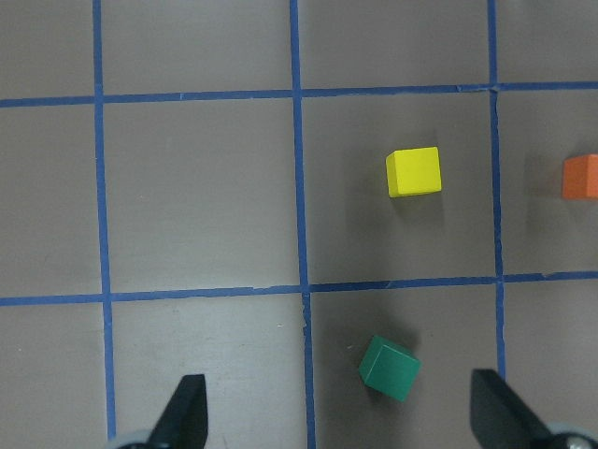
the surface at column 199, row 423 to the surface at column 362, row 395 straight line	0.434 meters
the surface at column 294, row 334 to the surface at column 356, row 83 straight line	0.316 meters
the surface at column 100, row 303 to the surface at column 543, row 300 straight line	0.543 meters
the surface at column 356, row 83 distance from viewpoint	0.532 meters
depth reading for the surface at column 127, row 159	0.522 meters
